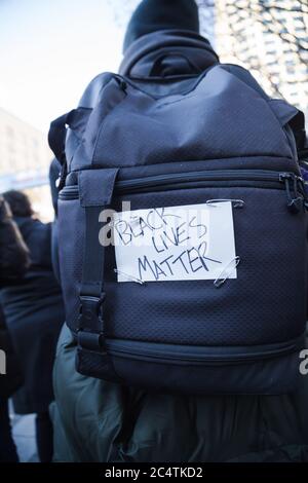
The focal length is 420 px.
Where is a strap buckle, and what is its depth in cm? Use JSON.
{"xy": [90, 323], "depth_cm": 66.8}
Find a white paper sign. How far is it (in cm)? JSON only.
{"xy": [175, 243], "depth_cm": 65.1}
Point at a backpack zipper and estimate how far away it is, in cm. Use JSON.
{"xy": [198, 351], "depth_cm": 62.9}
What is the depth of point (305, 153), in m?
0.762
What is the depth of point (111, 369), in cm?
67.7
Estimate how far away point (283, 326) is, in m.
0.630
